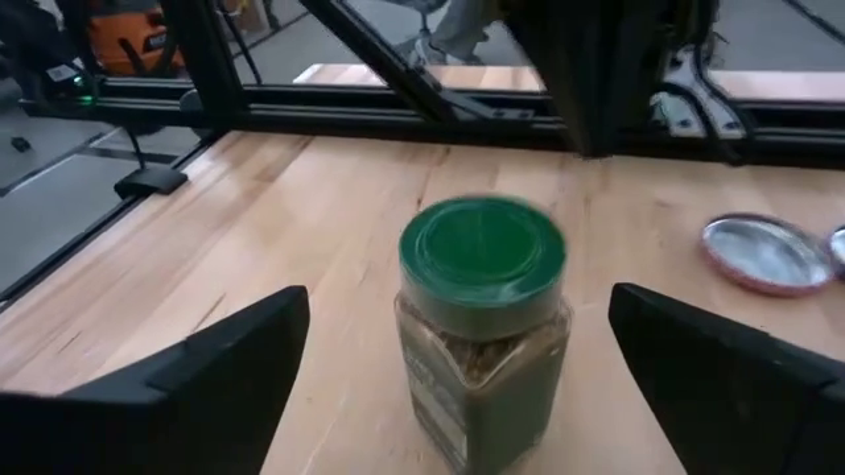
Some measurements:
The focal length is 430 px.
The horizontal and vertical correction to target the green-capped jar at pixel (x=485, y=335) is 0.6 cm to the right and 0.6 cm down.
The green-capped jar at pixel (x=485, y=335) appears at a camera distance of 10.8 cm.
